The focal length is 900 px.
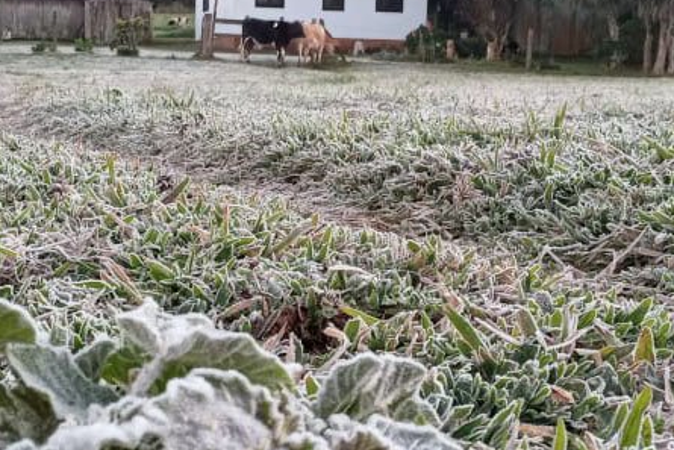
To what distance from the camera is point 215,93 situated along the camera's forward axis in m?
9.97

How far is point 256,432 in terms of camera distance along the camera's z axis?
0.92 m

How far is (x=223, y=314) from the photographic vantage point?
218 cm

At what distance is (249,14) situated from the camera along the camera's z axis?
99.2 feet

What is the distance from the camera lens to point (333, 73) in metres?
16.9

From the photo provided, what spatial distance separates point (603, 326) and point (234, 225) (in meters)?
1.38

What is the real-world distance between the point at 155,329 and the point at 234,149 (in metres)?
4.76

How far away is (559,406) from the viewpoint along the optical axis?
68.5 inches

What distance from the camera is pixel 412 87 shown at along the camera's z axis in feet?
36.6

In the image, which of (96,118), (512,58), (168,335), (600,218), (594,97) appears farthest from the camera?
(512,58)

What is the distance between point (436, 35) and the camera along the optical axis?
2894cm

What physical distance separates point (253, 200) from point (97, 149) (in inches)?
98.7

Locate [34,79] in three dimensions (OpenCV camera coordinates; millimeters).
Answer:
(-4319, -2078, 12580)

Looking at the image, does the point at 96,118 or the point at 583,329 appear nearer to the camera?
the point at 583,329

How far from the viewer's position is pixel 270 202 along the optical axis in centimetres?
403

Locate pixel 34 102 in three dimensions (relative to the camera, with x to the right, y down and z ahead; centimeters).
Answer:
(-293, -119, 853)

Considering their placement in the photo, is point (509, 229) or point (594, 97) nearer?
point (509, 229)

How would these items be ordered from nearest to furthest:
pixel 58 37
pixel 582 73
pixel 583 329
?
1. pixel 583 329
2. pixel 582 73
3. pixel 58 37

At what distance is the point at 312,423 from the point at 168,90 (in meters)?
8.85

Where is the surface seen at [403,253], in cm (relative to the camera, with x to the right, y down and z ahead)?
(21, 9, 281)

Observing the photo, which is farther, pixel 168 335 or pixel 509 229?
pixel 509 229

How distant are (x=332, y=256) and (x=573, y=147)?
242 centimetres

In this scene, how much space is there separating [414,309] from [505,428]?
32.0 inches
